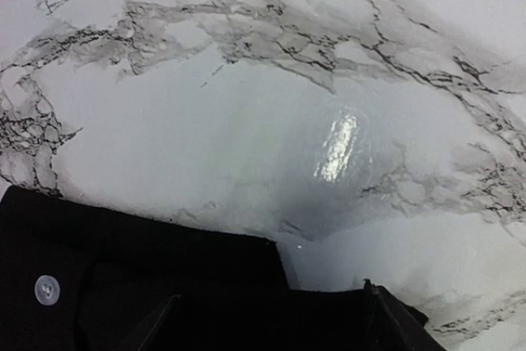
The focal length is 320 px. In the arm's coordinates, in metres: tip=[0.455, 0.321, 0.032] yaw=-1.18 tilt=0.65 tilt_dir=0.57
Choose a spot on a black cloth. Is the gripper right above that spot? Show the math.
Black cloth: at (122, 277)
Where the gripper would land: (273, 309)
Offset right in the picture ≈ -0.052 m
Offset up in the picture ≈ 0.008 m
Picture right, in the arm's axes = (cos(yaw), sin(yaw)) = (cos(-1.18), sin(-1.18)) = (0.381, -0.925)
Picture up, in the arm's axes = (-sin(yaw), cos(yaw)) = (0.925, 0.381)
Move = offset right × picture right + offset up × picture up = -0.052 × (0.381, -0.925) + 0.008 × (0.925, 0.381) = (-0.012, 0.051) m
New position = tip + move = (0.455, 0.321) + (-0.012, 0.051) = (0.443, 0.372) m
Length of the move = √((-0.012)² + 0.051²) = 0.052 m
Lined up (within 0.02 m)? 0.052 ≥ 0.02, so no
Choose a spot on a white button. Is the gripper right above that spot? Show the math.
White button: at (46, 286)
Where the gripper would land: (273, 309)
Offset right in the picture ≈ -0.086 m
Offset up in the picture ≈ 0.001 m
Picture right, in the arm's axes = (cos(yaw), sin(yaw)) = (cos(-1.18), sin(-1.18)) = (0.381, -0.925)
Picture up, in the arm's axes = (-sin(yaw), cos(yaw)) = (0.925, 0.381)
Move = offset right × picture right + offset up × picture up = -0.086 × (0.381, -0.925) + 0.001 × (0.925, 0.381) = (-0.032, 0.080) m
New position = tip + move = (0.455, 0.321) + (-0.032, 0.080) = (0.423, 0.401) m
Length of the move = √((-0.032)² + 0.080²) = 0.086 m
Lined up (within 0.02 m)? 0.086 ≥ 0.02, so no
